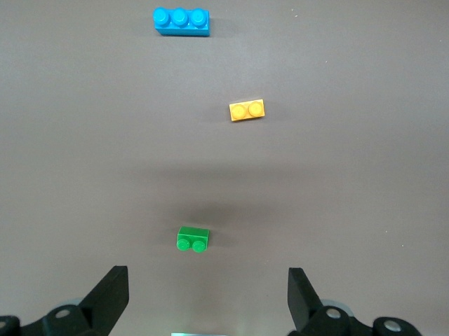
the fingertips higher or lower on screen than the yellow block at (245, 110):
lower
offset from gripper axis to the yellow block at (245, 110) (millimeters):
right: 46, up: 145
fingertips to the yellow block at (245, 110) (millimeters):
391
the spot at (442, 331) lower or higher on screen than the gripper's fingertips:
lower
